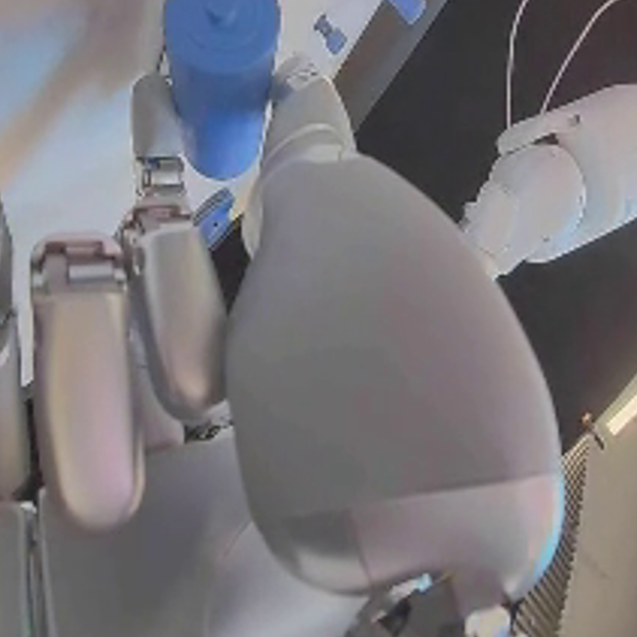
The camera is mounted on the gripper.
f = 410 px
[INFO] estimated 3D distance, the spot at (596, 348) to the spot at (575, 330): 3.4 inches.
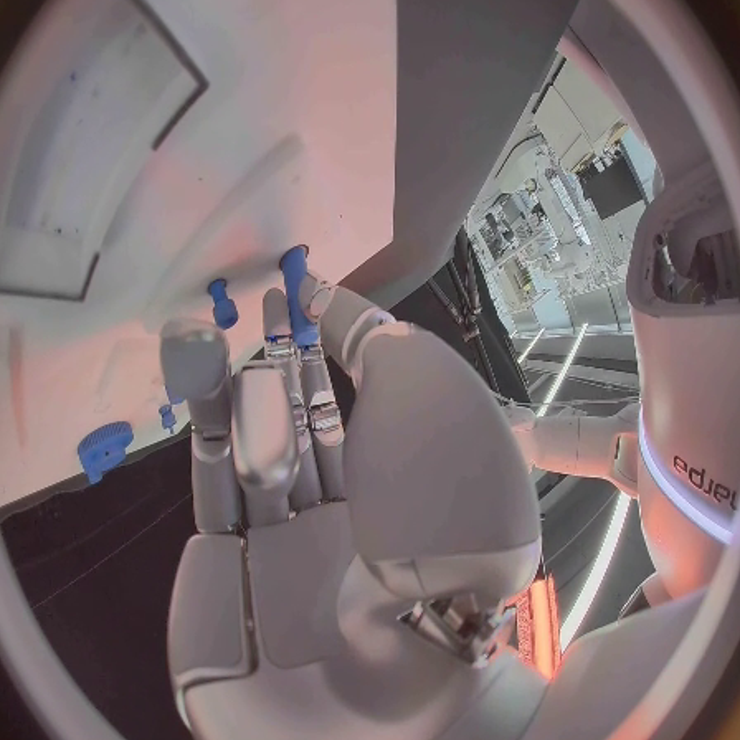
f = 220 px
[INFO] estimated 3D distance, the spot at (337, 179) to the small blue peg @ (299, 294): 2.2 inches.
